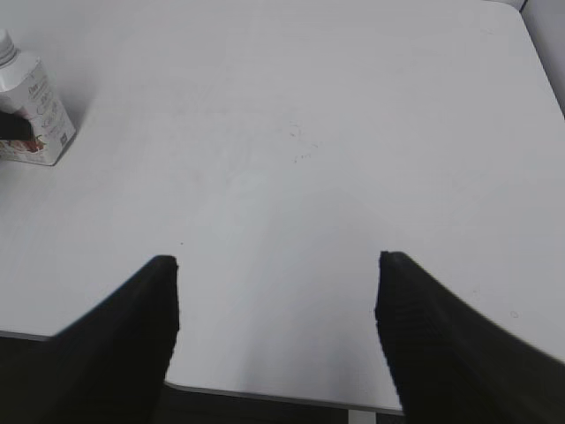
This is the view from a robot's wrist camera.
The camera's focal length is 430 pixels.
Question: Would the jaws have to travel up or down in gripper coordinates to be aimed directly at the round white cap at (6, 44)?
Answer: Up.

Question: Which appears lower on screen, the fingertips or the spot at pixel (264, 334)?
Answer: The spot at pixel (264, 334).

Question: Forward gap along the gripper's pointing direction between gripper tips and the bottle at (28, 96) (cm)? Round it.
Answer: About 29 cm.

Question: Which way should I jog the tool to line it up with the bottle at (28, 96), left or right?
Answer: Left.

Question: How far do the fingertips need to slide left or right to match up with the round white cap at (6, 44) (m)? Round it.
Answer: 0.22 m left.

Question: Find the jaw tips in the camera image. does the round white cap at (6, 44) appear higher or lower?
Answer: Higher.

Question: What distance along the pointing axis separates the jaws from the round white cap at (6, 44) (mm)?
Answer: About 289 mm.

